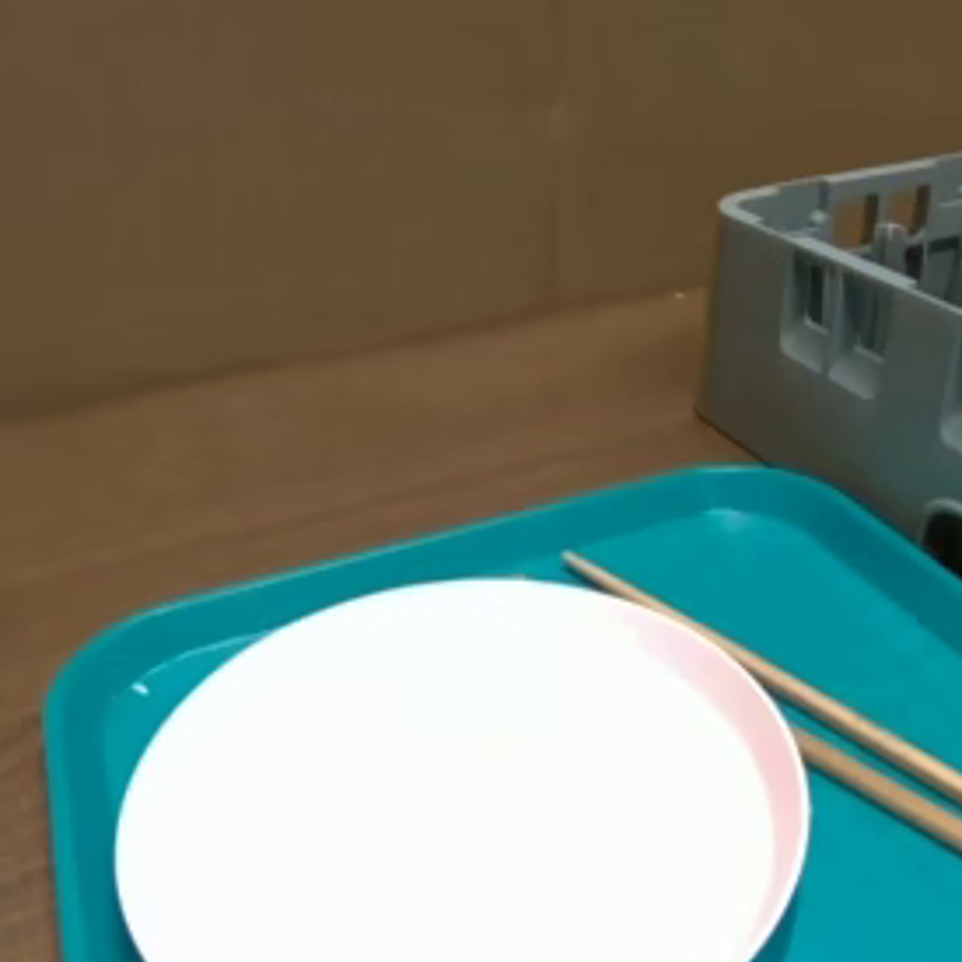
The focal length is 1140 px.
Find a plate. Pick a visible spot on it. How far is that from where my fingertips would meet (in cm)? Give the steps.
Where the fingertips would meet: at (518, 874), depth ≈ 9.5 cm
Plate: at (460, 848), depth ≈ 31.3 cm
Forward = object depth - fingertip depth = 31.3 - 9.5 = 21.8 cm
Right of the fingertips ≈ -1.8 cm
Down from the fingertips ≈ 7.0 cm
Distance = sqrt(forward^2 + right^2 + down^2) = sqrt(21.8^2 + (-1.8)^2 + 7.0^2) = 23.0 cm
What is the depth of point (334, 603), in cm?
41.6
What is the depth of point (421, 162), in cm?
60.8
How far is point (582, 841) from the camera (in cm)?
31.2
